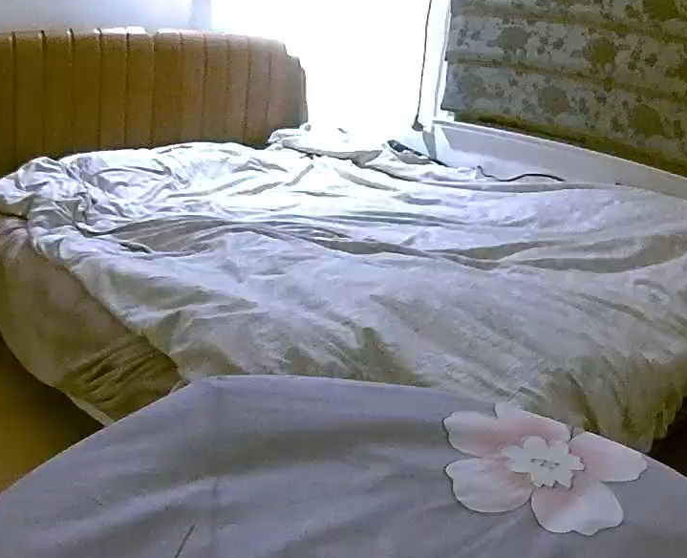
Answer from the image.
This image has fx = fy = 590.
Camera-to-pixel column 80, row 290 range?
Roughly 1.10 metres from the viewpoint.
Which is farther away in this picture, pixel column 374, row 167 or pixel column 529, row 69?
The more distant is pixel column 374, row 167.
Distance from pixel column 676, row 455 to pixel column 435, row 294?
They're about 1.07 metres apart.
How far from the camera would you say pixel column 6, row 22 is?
Close to 1.87 metres.
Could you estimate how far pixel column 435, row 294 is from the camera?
Pixel column 435, row 294 sits about 0.84 metres away.
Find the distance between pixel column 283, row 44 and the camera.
Maybe 2.71 metres.
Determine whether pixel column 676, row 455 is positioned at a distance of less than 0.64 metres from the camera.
No
